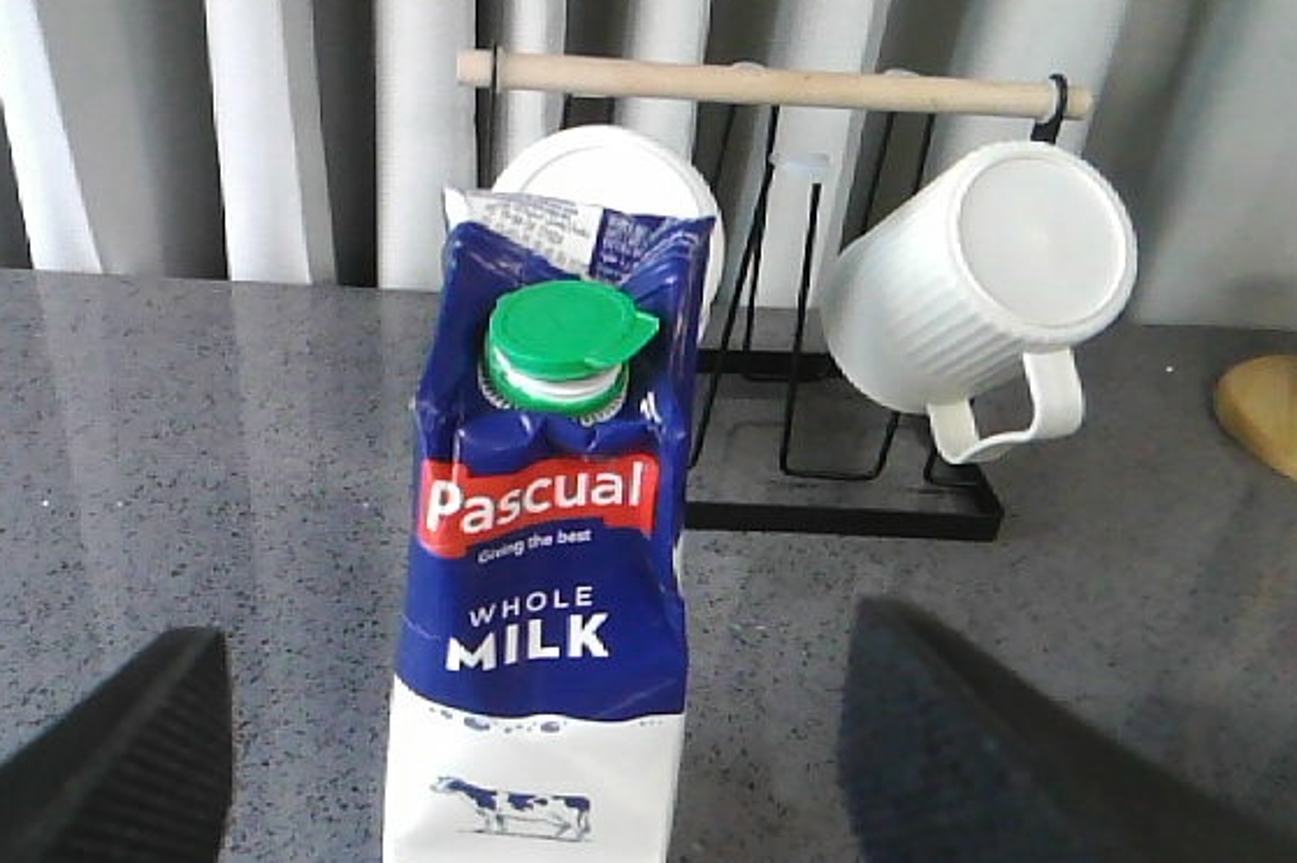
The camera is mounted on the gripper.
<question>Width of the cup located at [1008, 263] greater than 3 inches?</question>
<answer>yes</answer>
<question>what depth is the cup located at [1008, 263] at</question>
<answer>15.3 inches</answer>
